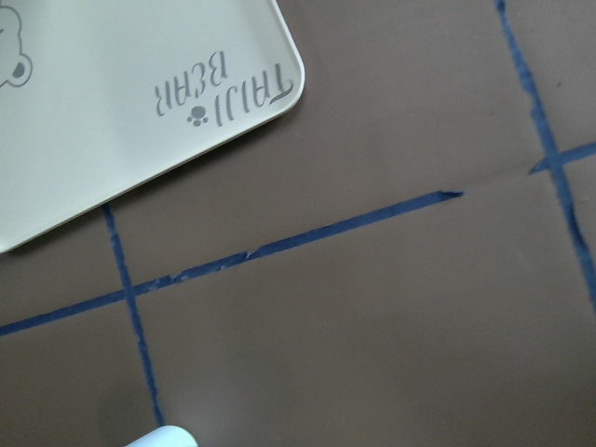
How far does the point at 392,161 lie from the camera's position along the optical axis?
381 millimetres

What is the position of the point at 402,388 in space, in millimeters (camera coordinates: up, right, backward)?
(-144, 89, -371)

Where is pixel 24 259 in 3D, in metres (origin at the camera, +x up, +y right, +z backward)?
(-0.037, -0.276, -0.432)

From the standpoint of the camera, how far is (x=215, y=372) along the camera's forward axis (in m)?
0.40

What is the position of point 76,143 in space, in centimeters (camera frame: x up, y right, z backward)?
(7.8, -22.1, -42.7)

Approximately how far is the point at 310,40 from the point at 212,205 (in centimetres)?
17.7

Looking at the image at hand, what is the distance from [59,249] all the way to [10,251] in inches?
2.15

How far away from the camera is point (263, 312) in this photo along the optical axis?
1.289 ft

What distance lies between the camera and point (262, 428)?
0.39m

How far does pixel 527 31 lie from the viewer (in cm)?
36.6

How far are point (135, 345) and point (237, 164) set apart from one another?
198mm

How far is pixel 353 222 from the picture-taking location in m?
0.38

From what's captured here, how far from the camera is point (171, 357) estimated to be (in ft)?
1.32

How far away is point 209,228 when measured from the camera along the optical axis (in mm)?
404

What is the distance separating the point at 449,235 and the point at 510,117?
113mm

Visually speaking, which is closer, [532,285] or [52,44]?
[532,285]

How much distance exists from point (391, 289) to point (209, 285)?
0.17 metres

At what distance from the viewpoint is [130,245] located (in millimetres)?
415

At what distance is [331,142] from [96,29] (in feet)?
0.87

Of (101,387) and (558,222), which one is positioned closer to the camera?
(558,222)
